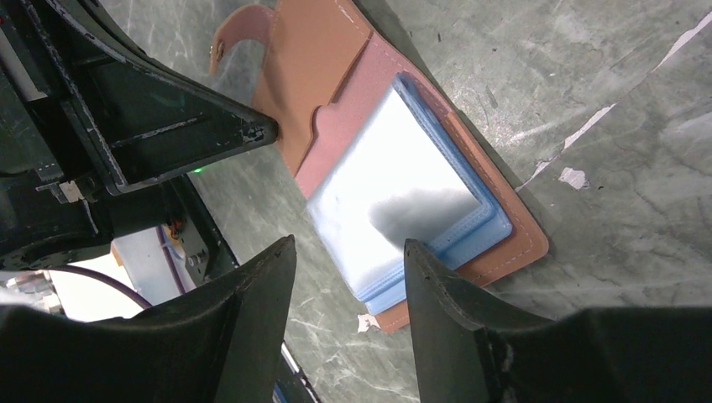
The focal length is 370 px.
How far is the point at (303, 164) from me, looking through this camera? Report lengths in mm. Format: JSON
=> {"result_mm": 200}
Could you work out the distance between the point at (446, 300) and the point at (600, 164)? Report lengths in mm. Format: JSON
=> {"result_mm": 64}
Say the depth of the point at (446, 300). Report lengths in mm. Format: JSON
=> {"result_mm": 82}
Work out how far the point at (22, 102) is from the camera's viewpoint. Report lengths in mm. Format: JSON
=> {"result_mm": 151}
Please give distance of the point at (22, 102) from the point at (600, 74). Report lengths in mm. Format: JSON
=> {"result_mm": 214}
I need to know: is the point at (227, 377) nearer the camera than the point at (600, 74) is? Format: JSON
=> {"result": true}
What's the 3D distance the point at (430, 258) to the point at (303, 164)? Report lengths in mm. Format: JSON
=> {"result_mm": 107}
